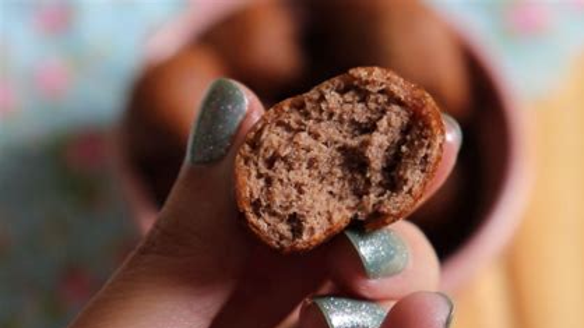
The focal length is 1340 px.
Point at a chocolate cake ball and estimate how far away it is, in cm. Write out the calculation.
Location: (338, 159)
Endpoints: (241, 210), (436, 106)
Size in the image = √((436 - 241)² + (210 - 106)²) = 221 px
Actual size ≈ 3.7 cm
Depth = focal length · actual size / size in the image = 1340 · 3.7 / 221 = 22.4 cm
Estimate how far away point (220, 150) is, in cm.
23.1
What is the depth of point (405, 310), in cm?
22.1
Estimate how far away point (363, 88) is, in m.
0.22
